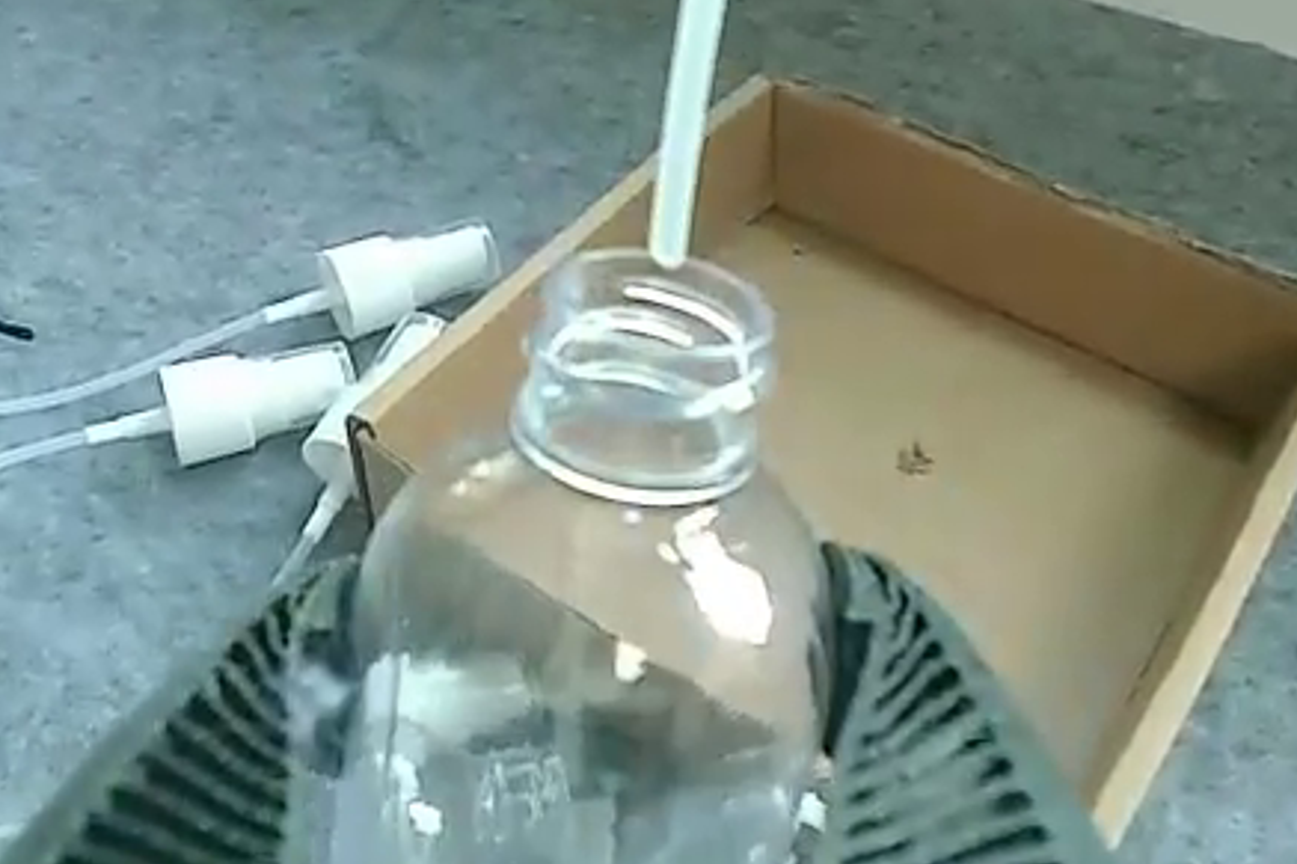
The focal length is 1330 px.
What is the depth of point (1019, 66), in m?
0.43
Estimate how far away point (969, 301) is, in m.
0.34
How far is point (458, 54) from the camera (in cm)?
42.3
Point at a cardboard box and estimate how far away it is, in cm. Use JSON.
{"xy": [1052, 402], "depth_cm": 32.1}
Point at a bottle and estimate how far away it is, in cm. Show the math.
Position in the image: (589, 607)
Opposite edges: (351, 630), (826, 683)
Apparent size = √((826 - 351)² + (683 - 630)²) = 478 px
True size ≈ 4.0 cm
Distance from the camera = focal length · true size / apparent size = 1330 · 4.0 / 478 = 11.1 cm
